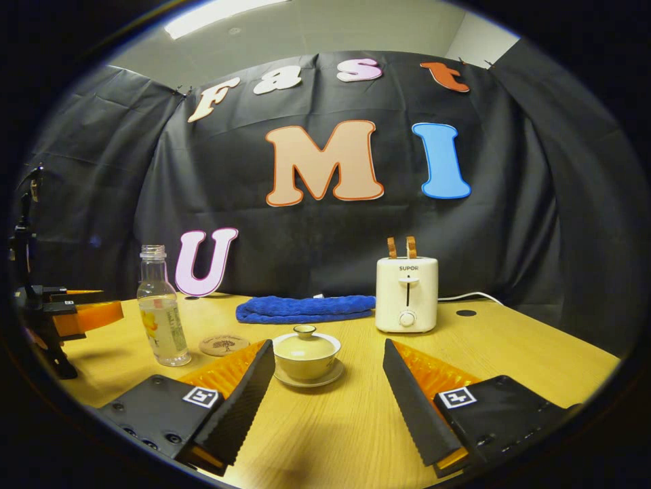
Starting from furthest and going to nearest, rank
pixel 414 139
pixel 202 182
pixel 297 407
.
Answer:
pixel 202 182
pixel 414 139
pixel 297 407

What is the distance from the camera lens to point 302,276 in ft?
2.445

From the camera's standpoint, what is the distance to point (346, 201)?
676 mm

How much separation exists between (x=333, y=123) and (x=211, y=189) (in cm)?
56.3

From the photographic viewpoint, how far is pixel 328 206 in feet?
2.262

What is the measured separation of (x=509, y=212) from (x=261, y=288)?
904mm

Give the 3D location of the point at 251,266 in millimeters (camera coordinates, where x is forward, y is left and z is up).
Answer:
(767, 272, -91)

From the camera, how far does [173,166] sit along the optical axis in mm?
853

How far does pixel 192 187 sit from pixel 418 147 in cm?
92.2

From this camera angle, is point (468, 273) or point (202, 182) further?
point (202, 182)

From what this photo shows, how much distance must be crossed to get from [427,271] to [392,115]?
642 mm

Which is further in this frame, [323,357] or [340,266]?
[340,266]

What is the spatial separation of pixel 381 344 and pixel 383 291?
124mm

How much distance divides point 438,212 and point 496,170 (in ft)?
0.903

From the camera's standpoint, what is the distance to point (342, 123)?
664 mm

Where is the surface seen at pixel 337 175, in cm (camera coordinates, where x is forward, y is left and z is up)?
(67.3, -3.7, 25.4)

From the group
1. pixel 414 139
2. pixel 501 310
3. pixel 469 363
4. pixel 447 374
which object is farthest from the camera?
pixel 414 139

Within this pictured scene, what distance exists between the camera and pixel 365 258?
69.2 cm

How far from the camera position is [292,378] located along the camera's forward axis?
223 mm

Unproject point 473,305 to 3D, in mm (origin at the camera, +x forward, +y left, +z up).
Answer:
(511, -436, -202)

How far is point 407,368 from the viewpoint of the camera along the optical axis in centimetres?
9.7

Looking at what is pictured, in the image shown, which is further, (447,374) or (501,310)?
(501,310)

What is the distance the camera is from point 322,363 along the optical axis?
21.9 centimetres
